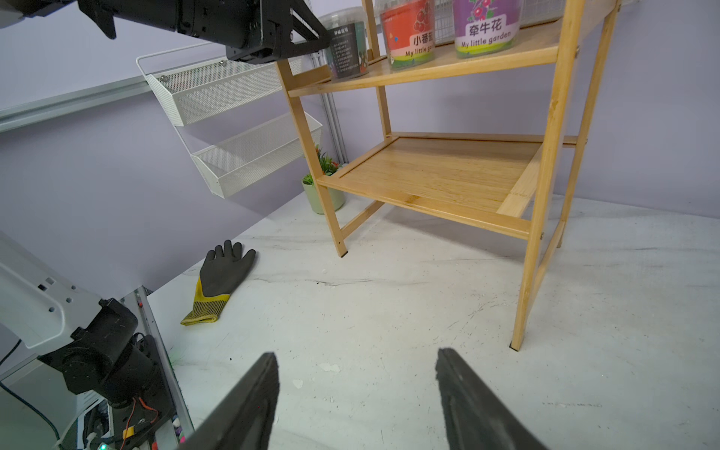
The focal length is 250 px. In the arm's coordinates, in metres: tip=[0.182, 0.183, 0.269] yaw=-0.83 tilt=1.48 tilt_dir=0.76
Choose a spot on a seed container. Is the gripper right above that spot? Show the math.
Seed container: at (347, 48)
Where the gripper would land: below the picture
Error right in the picture ≈ 0.010 m
Error up in the picture ≈ 0.325 m
Picture right, in the arm's axes = (cos(yaw), sin(yaw)) = (cos(-0.83), sin(-0.83)) = (0.675, -0.738)
Picture up, in the arm's axes = (-sin(yaw), cos(yaw)) = (0.738, 0.675)
Move = error right · picture right + error up · picture up = 0.010 · (0.675, -0.738) + 0.325 · (0.738, 0.675) = (0.247, 0.212) m
New position = tip + move = (0.182, 0.183) + (0.247, 0.212) = (0.429, 0.395) m
Length of the move = √(0.247² + 0.212²) = 0.326 m
Lined up (within 0.02 m)? 0.326 ≥ 0.02, so no
